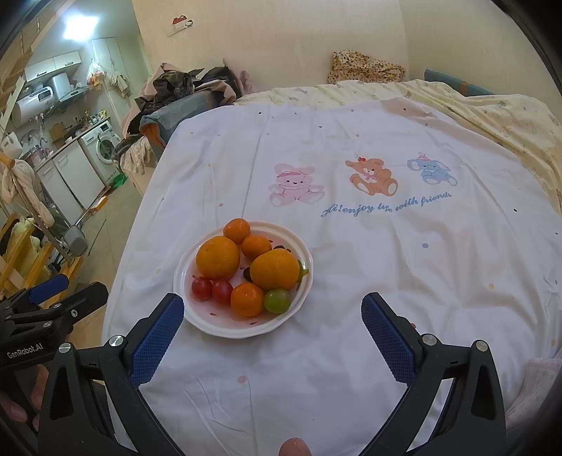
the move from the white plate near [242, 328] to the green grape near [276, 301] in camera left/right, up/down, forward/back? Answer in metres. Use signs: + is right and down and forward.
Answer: [+0.04, -0.04, +0.00]
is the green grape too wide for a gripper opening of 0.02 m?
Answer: yes
